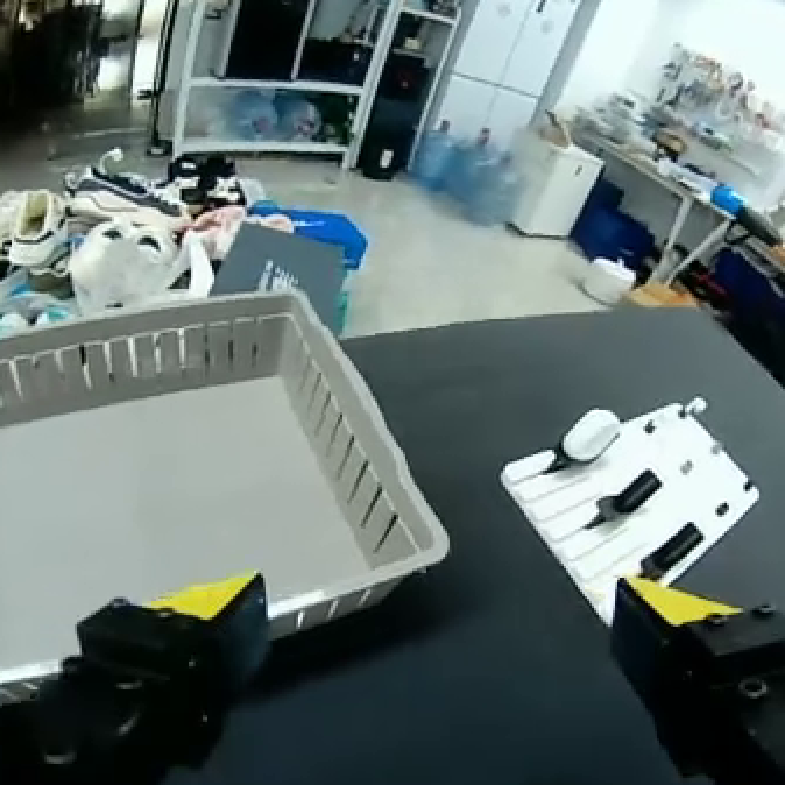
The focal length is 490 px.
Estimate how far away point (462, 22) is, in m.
2.52
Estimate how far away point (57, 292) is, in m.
0.64
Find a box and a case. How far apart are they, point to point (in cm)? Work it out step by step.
Box: at (366, 490), depth ≈ 30.3 cm
Case: at (590, 434), depth ≈ 38.8 cm
Difference in the image plane ≈ 16.9 cm
Depth difference = 38.8 − 30.3 = 8.5 cm
Distance = √(difference in the image plane² + depth difference²) = √(16.9² + 8.5²) = 18.9 cm
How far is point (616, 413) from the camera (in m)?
0.52
